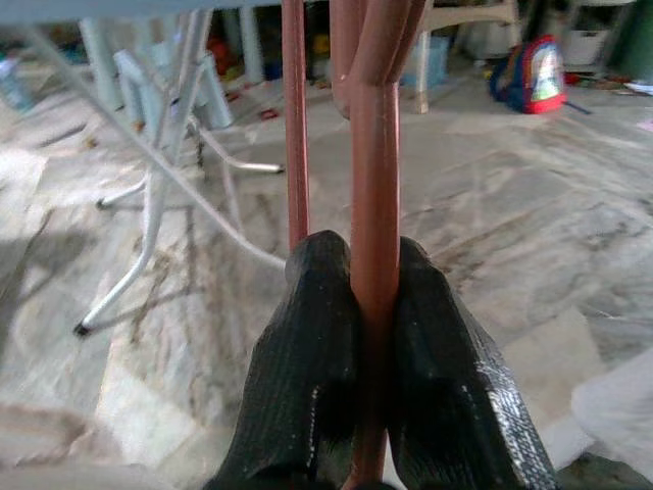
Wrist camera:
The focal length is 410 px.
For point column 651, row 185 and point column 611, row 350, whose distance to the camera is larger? point column 651, row 185
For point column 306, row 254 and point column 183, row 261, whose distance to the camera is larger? point column 183, row 261
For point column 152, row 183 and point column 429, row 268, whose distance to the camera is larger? point column 152, row 183
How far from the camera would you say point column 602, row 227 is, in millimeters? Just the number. 1186
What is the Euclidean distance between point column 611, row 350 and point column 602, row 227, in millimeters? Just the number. 436
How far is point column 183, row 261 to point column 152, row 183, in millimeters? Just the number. 231
